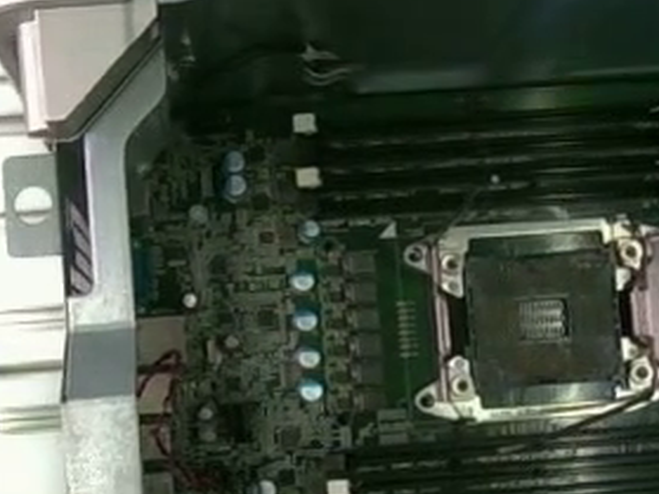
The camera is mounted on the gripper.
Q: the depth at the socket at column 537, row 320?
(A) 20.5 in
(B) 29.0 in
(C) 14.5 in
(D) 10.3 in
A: C
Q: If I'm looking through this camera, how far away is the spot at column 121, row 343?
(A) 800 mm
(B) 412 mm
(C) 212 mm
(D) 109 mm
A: C
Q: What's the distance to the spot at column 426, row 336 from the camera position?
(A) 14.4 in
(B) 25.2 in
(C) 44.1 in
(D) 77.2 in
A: A
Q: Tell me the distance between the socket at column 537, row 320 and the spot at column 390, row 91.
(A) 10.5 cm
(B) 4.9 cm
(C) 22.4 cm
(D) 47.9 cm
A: A
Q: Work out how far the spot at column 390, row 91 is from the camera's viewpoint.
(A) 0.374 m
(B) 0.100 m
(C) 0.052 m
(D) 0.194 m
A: A
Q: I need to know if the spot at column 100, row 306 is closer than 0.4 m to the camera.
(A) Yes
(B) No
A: A
